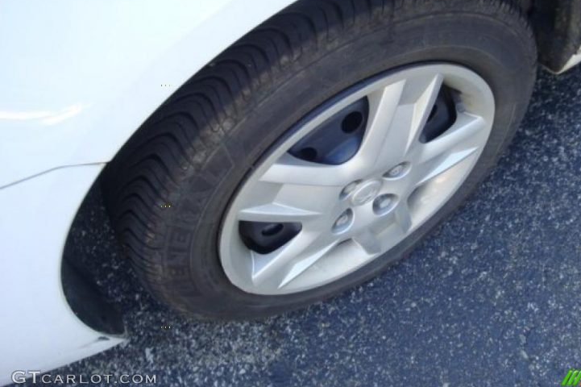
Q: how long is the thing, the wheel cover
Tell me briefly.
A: About 0.41 metres.
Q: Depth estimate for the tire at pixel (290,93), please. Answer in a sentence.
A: The tire at pixel (290,93) sits about 1.16 metres away.
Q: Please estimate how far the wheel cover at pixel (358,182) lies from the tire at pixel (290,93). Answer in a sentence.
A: The distance is about 0.21 metres.
